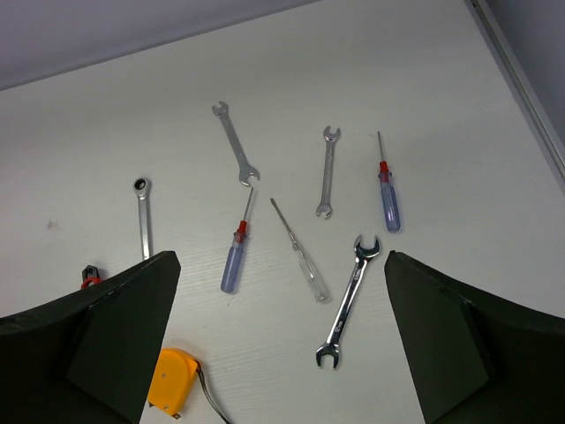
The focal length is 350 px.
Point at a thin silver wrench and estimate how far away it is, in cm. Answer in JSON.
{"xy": [142, 185], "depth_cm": 45.7}
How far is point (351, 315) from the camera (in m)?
0.37
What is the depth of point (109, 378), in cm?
9.1
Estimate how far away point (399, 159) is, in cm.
41.4
